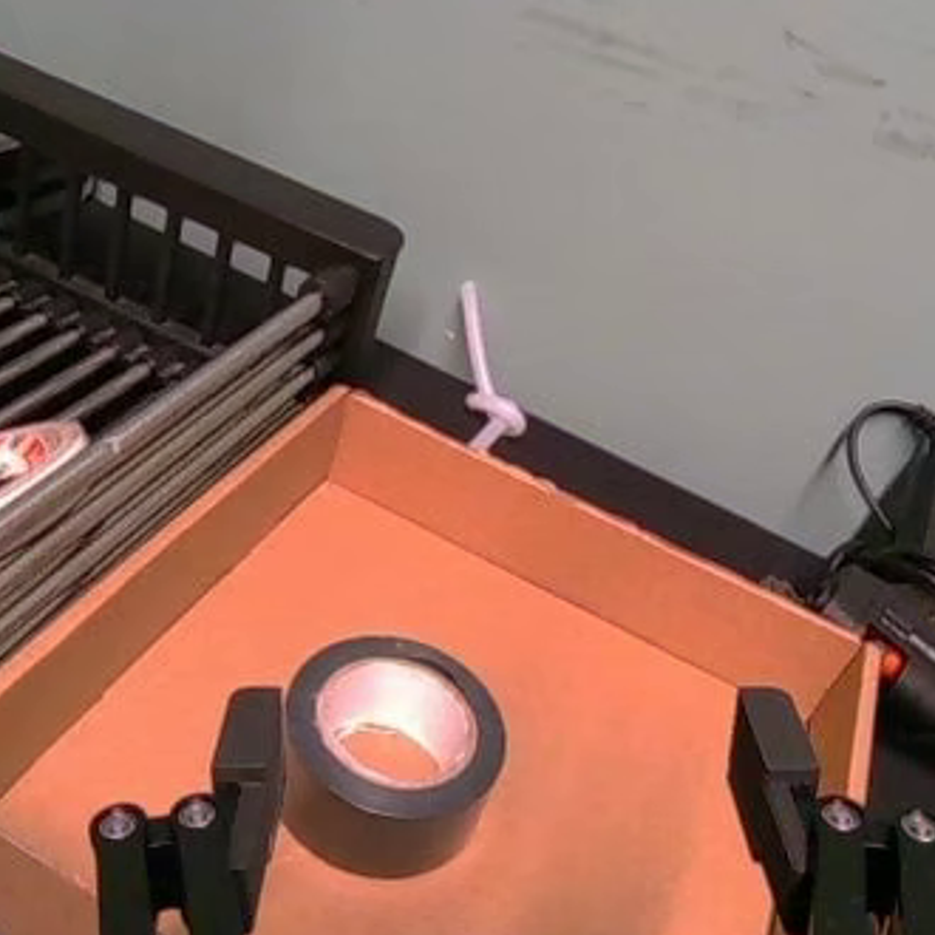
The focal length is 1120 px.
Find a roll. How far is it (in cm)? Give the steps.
Location: (398, 740)
Edges: (396, 638), (396, 876)
Apparent span = 876 − 638 = 238 px
True span ≈ 6.2 cm
Depth = focal length × true span / apparent span = 1120 × 6.2 / 238 = 29.2 cm
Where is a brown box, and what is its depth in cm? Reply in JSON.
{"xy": [613, 641], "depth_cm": 38.0}
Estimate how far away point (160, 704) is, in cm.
30.8
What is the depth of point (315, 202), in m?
0.404
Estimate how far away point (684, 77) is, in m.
0.418
